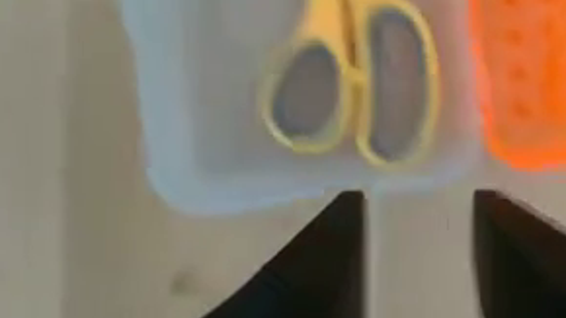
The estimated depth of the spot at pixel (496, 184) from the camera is 29 cm.
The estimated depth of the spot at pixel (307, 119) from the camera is 28 cm.
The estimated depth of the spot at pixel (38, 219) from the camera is 30 cm.
